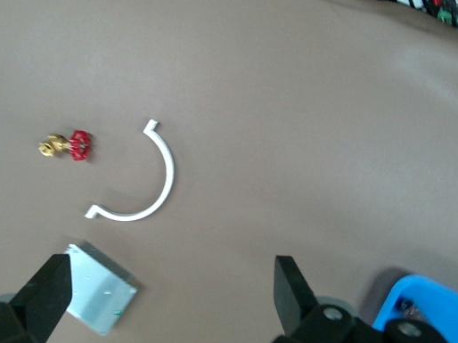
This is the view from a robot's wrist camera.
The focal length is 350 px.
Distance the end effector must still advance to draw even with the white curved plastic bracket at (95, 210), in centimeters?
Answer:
40.3 centimeters
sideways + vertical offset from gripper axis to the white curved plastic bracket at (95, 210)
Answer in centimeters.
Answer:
left: 15.4 centimeters; down: 8.5 centimeters
